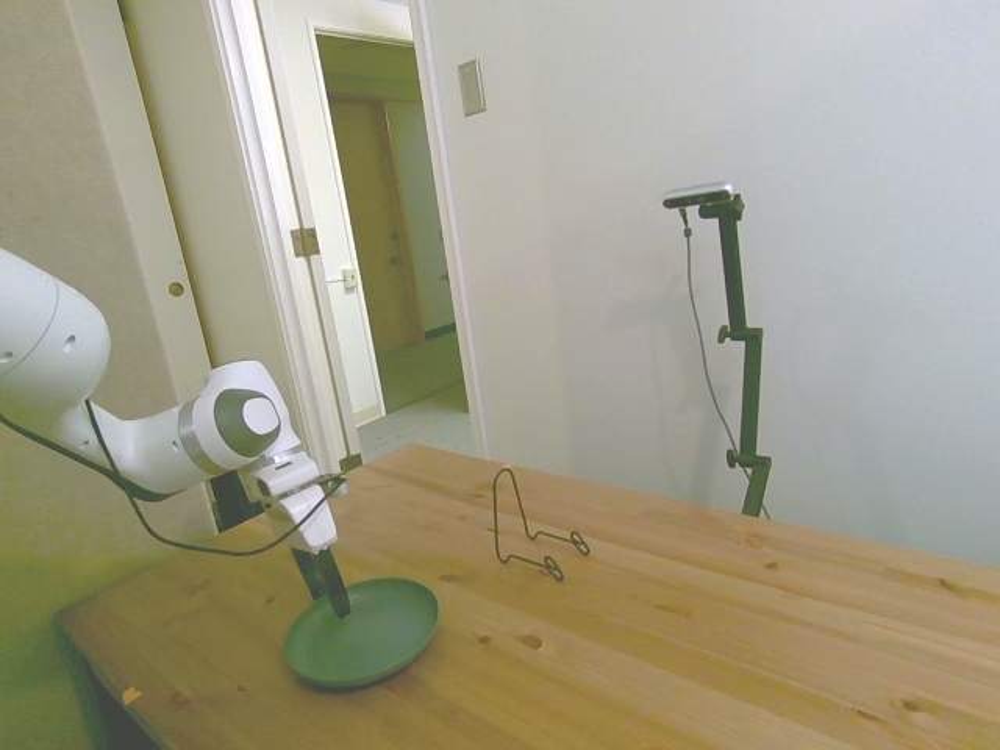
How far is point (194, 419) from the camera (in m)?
0.686
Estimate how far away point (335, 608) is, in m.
0.782
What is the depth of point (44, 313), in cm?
48.5
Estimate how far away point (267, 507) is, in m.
0.796
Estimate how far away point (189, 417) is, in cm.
68.8
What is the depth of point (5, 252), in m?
0.478
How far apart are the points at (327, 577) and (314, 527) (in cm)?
8.3
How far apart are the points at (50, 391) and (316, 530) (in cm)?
32.3
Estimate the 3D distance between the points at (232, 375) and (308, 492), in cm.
17.3
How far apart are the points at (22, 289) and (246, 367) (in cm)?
31.9
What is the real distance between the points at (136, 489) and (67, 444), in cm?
10.7
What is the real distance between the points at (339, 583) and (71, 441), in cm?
34.5
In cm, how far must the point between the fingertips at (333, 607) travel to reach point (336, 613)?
4.9
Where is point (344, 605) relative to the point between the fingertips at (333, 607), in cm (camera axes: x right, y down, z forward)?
2.5, -1.7, -3.9
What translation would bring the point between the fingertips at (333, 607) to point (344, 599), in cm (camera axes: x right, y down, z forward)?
2.5, -2.5, -3.9
